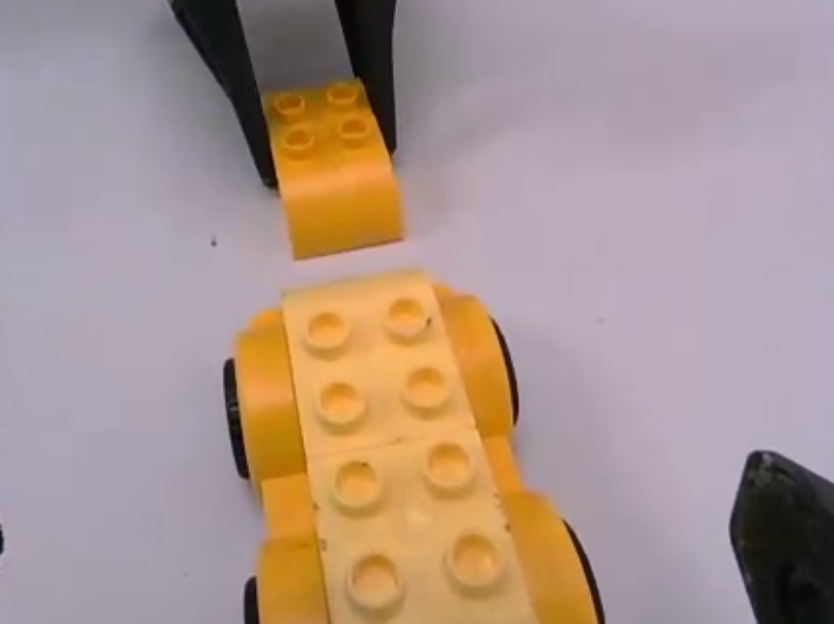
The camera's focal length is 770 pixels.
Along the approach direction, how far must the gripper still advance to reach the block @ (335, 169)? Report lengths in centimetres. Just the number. 12.6
